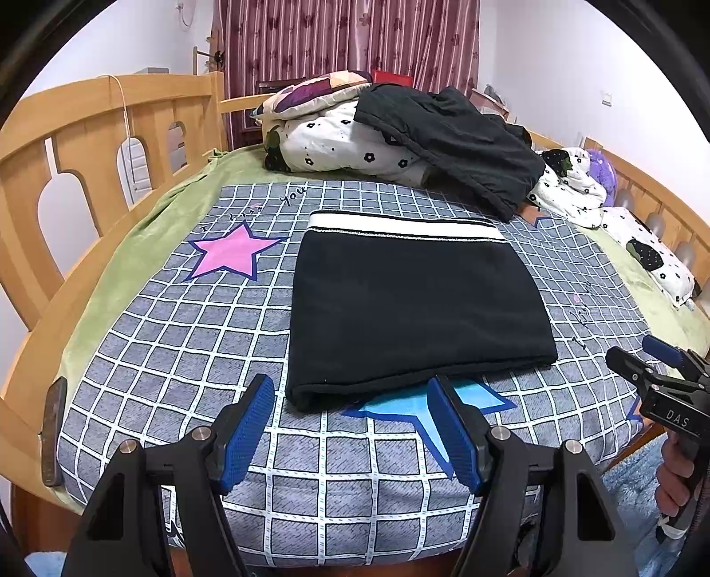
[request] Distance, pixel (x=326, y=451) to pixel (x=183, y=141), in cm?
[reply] roughly 96.5 centimetres
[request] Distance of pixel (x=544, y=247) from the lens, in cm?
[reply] About 51.4 centimetres from the camera.
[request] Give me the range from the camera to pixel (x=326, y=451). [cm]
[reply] It's 20.3 centimetres away.
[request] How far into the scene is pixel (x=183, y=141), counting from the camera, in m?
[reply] Approximately 0.650 metres.
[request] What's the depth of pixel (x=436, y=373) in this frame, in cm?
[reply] Around 23.5 centimetres.
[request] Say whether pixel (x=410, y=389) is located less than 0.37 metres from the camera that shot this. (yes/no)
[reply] yes
